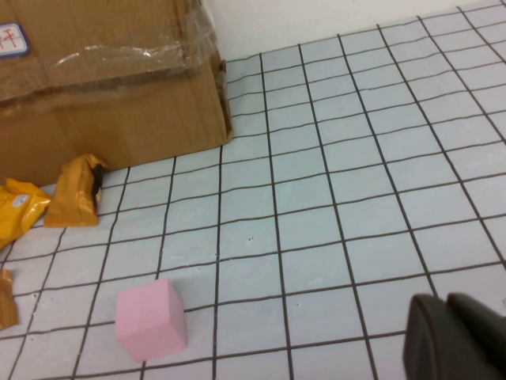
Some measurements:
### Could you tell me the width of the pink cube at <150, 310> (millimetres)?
53

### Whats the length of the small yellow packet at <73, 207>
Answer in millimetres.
66

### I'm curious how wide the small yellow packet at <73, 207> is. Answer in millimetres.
40

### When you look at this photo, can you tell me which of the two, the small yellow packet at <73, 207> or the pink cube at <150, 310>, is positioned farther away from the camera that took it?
small yellow packet

